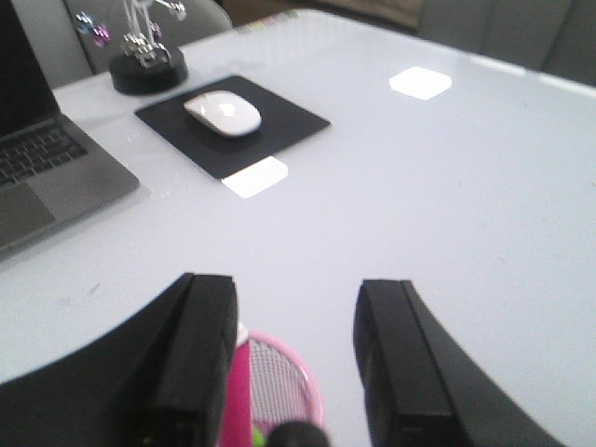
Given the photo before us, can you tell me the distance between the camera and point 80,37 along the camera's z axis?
0.804 meters

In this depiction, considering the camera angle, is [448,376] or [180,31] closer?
[448,376]

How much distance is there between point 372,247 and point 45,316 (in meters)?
0.266

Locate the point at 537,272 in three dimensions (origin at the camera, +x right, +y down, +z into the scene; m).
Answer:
(0.190, 0.055, 0.367)

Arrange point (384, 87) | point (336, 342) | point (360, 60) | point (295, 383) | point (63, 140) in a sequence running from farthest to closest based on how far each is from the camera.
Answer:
point (360, 60) > point (384, 87) > point (63, 140) > point (336, 342) > point (295, 383)

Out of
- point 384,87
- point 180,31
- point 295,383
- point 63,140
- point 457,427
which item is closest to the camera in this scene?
point 457,427

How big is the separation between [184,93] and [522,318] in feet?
1.592

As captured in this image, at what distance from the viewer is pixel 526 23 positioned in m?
0.842

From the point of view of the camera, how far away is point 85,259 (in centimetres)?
39.5

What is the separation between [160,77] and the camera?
24.31 inches

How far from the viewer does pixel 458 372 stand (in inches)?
3.18

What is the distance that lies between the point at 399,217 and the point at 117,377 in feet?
1.218

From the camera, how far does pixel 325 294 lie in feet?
1.174

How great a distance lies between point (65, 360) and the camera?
0.076 meters

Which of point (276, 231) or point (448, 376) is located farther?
point (276, 231)

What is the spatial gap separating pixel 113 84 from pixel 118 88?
0.018 m

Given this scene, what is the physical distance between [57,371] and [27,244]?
39.4cm

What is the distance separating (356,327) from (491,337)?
0.253 m

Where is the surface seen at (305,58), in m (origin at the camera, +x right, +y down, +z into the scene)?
(0.011, -0.221, 0.698)

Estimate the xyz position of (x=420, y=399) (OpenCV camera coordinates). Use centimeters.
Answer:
(2.0, 3.2, 7.6)

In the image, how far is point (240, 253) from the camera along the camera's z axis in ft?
1.292

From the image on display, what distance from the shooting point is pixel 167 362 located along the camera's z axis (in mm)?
84

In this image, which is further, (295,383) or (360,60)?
(360,60)
